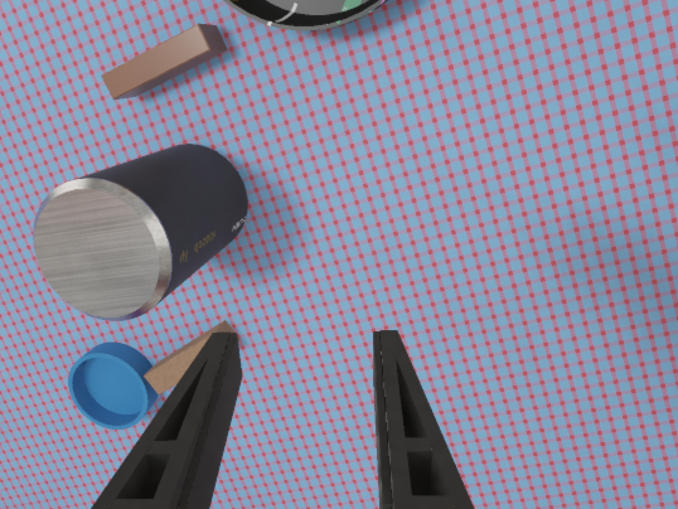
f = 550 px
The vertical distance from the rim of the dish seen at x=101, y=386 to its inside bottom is 1.3 cm.
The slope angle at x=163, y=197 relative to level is 90°.
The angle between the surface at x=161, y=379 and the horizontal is 0°.
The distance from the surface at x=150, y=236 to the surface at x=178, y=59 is 11.7 cm.
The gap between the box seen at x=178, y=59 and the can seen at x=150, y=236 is 3.8 cm.
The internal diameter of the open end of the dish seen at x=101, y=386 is 5.7 cm.
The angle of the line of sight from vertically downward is 24°.
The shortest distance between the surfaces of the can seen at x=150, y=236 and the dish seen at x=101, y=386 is 9.6 cm.
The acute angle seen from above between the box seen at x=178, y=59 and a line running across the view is 25°.
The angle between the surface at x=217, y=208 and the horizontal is 90°.
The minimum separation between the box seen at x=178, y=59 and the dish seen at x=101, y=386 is 18.5 cm.
